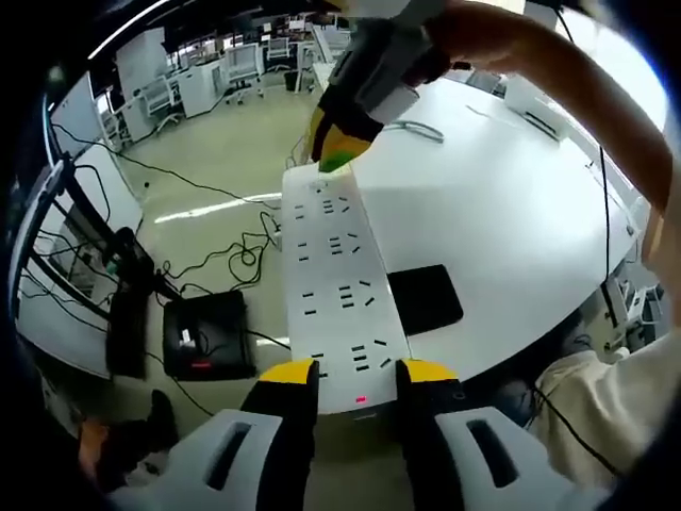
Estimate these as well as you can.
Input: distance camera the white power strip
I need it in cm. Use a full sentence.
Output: The camera is separated from the white power strip by 13.9cm.
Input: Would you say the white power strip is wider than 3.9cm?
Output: Yes.
